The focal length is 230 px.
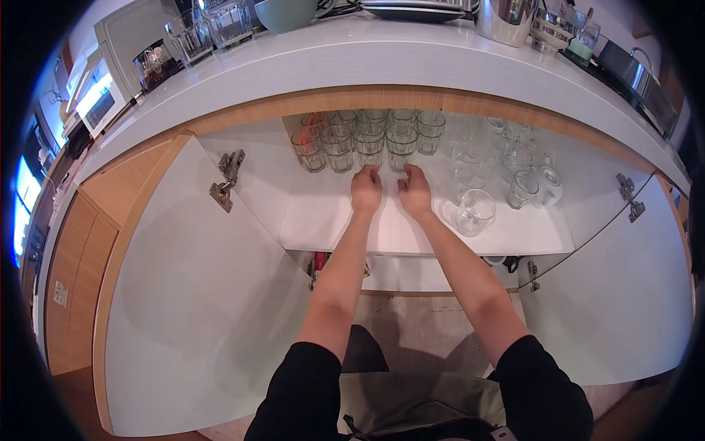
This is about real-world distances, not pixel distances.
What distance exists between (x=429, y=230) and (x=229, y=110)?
16.69 inches

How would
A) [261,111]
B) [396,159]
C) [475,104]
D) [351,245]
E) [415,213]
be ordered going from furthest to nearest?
[396,159], [415,213], [351,245], [261,111], [475,104]

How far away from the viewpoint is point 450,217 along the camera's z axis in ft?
1.797

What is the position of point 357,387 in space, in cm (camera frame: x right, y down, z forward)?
(-0.9, 40.1, 44.0)

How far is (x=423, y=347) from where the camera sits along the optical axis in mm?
786

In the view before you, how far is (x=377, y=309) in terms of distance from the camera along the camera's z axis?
888 mm

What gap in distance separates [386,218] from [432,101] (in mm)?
397

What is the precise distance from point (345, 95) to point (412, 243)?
1.313 ft

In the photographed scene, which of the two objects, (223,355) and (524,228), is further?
(524,228)

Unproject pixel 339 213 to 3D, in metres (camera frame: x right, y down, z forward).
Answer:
(-0.056, -0.022, 0.580)

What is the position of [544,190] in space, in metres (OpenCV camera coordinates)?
(0.548, -0.096, 0.508)

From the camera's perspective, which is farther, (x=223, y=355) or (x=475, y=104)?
(x=223, y=355)

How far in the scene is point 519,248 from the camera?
1.568ft

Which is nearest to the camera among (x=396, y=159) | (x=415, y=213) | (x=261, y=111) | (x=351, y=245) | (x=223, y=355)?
(x=261, y=111)

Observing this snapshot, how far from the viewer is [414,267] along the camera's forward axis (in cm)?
85.8

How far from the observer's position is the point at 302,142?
24.69 inches

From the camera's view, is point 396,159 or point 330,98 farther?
point 396,159

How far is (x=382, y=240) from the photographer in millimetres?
543

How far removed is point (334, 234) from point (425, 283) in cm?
47.4

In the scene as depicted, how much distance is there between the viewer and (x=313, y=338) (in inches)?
11.38

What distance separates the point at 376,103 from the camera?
20.3 cm

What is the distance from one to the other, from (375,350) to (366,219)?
1.207 ft

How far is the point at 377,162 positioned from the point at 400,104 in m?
0.428
